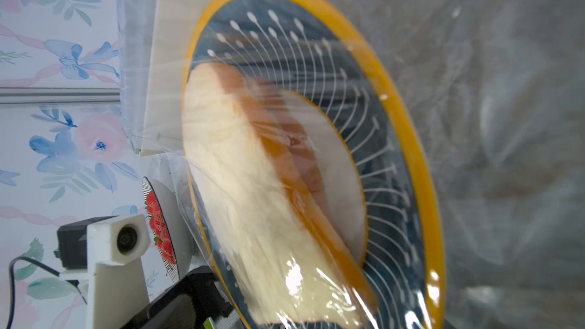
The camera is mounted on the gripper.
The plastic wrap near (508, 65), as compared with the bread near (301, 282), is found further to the right in the image.
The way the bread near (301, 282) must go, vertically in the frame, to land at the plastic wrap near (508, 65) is up.
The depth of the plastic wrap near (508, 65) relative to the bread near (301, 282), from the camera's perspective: closer.
